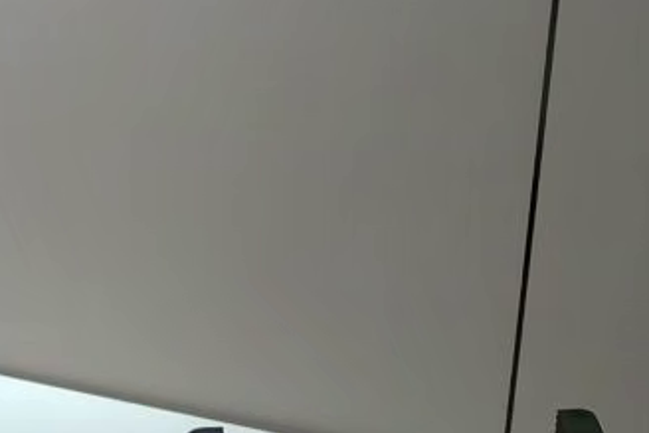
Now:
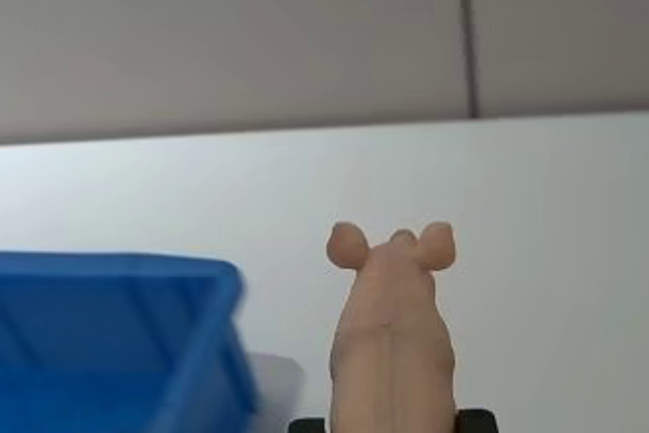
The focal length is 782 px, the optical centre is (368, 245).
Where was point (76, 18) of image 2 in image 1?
[192, 319]
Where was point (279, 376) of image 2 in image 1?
out of view
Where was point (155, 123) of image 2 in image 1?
[228, 412]
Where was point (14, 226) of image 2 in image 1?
out of view
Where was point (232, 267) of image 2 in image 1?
out of view
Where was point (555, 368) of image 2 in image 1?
out of view
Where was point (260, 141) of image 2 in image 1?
out of view
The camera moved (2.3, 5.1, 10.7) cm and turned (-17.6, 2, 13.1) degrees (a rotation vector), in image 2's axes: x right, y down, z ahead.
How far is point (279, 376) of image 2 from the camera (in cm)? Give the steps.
In image 1: out of view, so can't triangulate
Depth ≈ 36.8 cm
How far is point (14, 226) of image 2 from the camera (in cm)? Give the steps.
In image 1: out of view, so can't triangulate
Depth ≈ 49.0 cm
